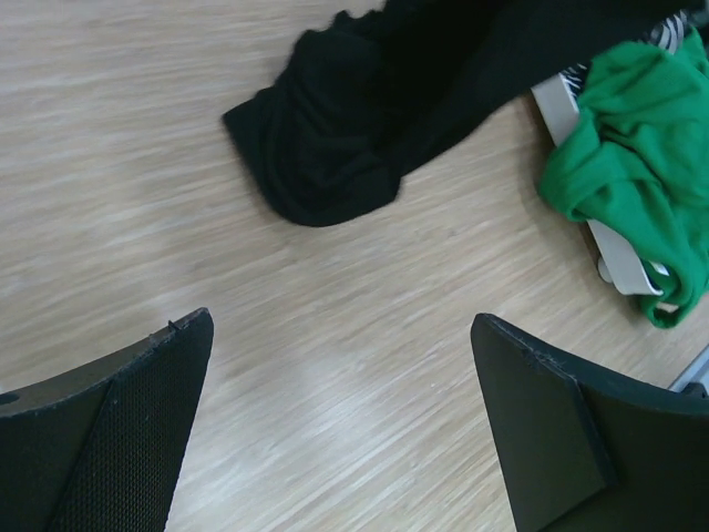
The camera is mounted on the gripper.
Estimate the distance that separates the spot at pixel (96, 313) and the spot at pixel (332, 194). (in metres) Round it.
My estimate is 0.16 metres.
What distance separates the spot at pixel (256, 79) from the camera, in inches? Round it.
Roughly 12 inches from the viewpoint.
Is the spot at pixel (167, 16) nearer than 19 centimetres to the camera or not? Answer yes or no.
no
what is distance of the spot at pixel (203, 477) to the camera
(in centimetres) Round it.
About 24 centimetres from the camera.
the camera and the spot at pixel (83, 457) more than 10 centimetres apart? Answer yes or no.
no
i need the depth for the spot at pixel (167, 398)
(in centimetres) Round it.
Roughly 11 centimetres.
